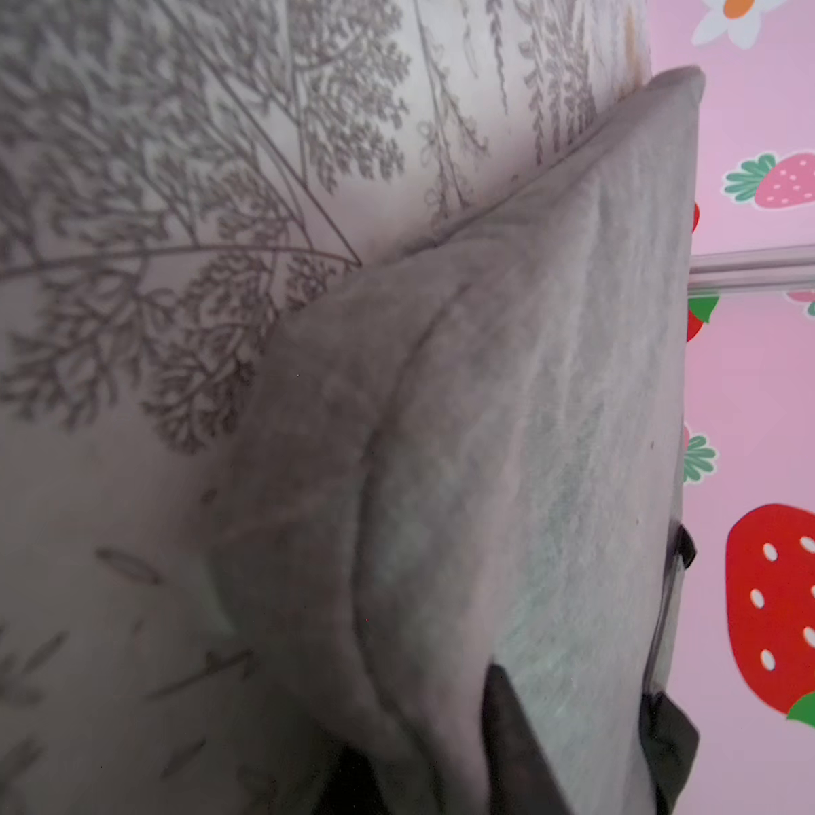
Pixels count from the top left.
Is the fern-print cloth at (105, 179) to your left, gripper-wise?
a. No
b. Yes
b
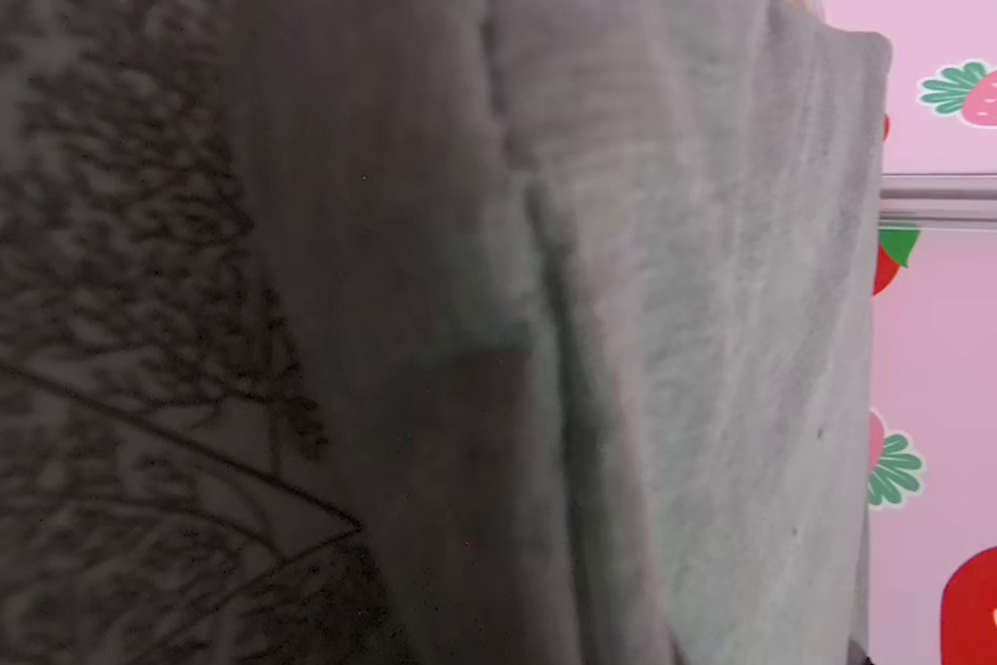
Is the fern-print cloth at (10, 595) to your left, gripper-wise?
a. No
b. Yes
b
